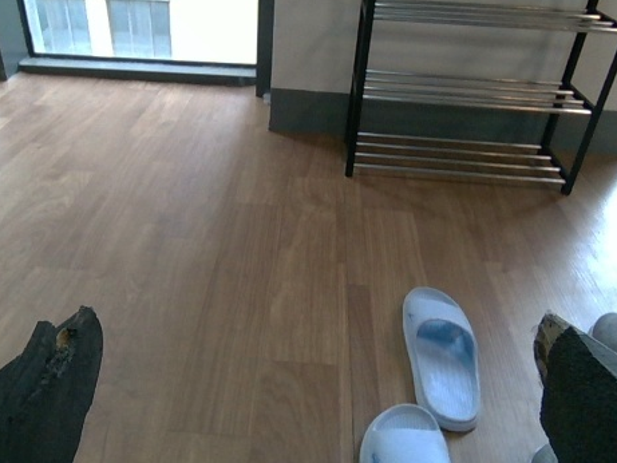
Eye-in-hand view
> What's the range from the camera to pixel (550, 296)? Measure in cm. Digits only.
90.8
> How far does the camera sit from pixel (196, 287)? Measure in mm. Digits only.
861
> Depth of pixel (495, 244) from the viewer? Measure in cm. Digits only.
101.7
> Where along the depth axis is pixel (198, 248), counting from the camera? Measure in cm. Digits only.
94.5
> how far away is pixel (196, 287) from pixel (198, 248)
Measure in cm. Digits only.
10.5
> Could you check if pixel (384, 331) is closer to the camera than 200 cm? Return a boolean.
true
